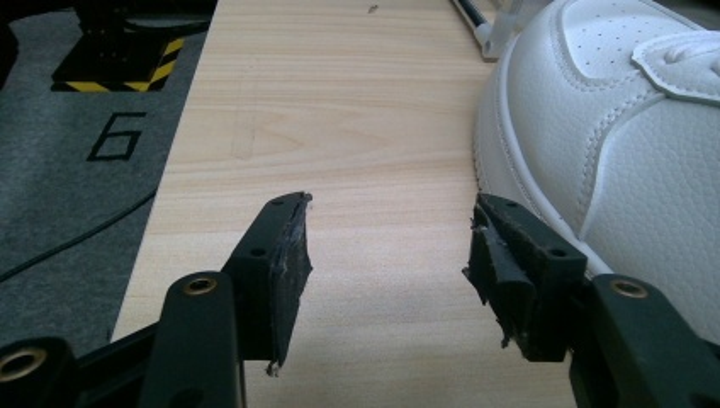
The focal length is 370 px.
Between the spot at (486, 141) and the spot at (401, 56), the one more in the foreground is the spot at (486, 141).
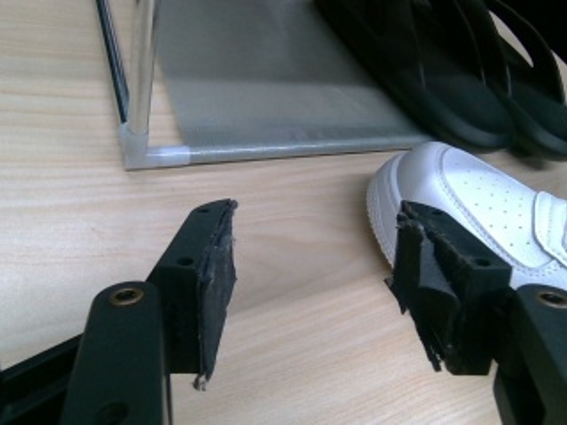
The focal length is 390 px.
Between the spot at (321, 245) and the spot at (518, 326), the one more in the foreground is the spot at (518, 326).
